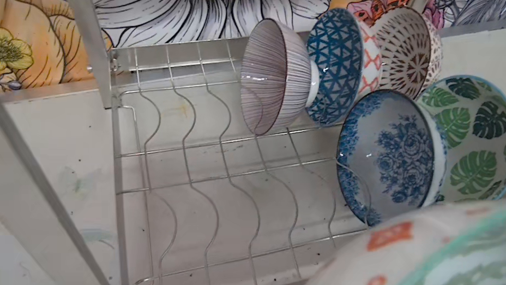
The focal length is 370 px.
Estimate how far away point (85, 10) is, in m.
0.345
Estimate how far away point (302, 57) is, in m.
0.351
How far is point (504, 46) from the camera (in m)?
0.603
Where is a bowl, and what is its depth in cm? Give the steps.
Location: (291, 72)
Endpoints: (279, 23), (279, 127)
Apparent size = 127 − 23 = 104 px
Real size ≈ 10.3 cm
Distance = focal length × real size ÷ apparent size = 370 × 10.3 ÷ 104 = 36.6 cm
